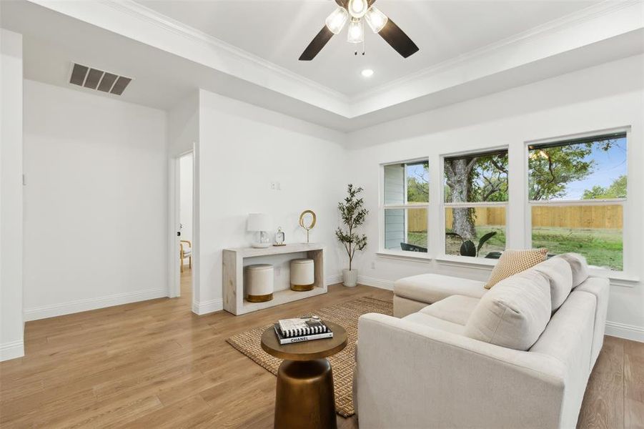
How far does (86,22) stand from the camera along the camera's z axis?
8.31 feet

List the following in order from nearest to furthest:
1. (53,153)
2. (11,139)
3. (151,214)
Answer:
(11,139)
(53,153)
(151,214)

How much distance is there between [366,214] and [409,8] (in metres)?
3.17

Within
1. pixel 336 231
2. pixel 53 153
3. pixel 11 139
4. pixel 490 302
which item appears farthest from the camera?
pixel 336 231

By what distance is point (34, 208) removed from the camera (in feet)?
11.8

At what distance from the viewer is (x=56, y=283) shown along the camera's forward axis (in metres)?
3.71

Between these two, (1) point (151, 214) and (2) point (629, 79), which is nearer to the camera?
(2) point (629, 79)

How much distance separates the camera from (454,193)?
446 cm

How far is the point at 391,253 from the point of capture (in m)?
5.02

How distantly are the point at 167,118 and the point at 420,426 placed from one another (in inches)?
190

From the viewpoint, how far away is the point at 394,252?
5.07m

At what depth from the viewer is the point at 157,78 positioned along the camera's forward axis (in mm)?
3529

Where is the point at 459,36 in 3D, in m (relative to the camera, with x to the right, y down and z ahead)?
(1.41, -1.83, 3.23)

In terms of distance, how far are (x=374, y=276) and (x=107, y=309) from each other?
3.82 m

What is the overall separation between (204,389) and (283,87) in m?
3.38

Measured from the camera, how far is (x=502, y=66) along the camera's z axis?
3365 mm

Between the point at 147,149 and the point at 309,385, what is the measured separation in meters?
4.15

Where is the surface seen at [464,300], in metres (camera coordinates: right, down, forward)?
(1.20, 0.73, 2.65)

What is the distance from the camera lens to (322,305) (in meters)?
4.12

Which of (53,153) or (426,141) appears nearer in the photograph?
(53,153)

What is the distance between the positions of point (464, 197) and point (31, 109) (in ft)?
17.9

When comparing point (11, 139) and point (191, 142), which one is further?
point (191, 142)

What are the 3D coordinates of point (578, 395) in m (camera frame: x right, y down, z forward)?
(1.16, 0.82, 1.42)
